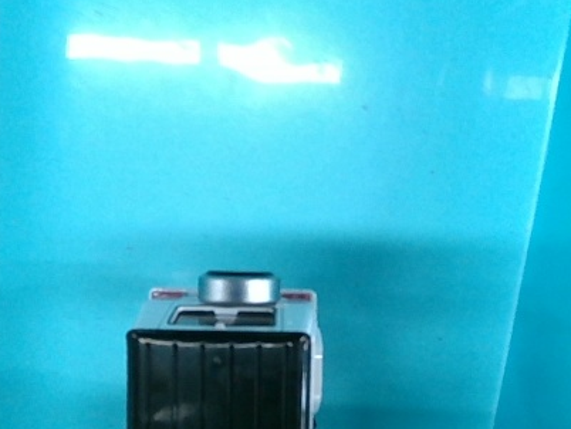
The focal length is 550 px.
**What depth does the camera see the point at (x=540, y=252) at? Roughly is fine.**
I'd estimate 21 centimetres.

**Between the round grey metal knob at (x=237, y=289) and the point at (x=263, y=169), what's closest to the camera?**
The round grey metal knob at (x=237, y=289), by the look of it.

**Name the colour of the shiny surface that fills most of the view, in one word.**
Turquoise

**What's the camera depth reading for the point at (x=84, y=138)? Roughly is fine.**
Depth: 21 centimetres.

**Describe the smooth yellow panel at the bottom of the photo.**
The panel at the bottom is black and ridged, not smooth and yellow.

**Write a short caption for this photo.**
Ridged device against a glossy backdrop

